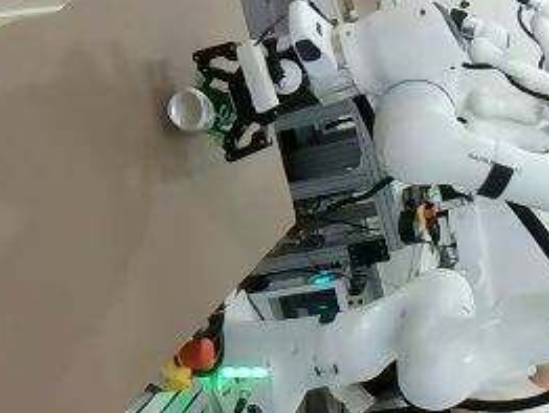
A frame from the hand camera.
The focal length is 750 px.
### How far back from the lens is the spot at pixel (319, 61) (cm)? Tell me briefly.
Maybe 81.7 cm.

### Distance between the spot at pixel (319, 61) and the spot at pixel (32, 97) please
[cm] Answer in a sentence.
The distance is about 31.7 cm.

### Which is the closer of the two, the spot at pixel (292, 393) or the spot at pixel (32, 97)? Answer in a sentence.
The closer one is the spot at pixel (32, 97).

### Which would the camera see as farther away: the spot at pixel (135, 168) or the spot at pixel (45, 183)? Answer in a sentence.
The spot at pixel (135, 168) is farther.

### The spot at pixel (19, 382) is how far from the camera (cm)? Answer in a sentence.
It's 57.4 cm away.

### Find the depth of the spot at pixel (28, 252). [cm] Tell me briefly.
Approximately 61.5 cm.

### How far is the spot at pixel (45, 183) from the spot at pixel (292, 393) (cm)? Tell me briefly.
Somewhere around 64.1 cm.

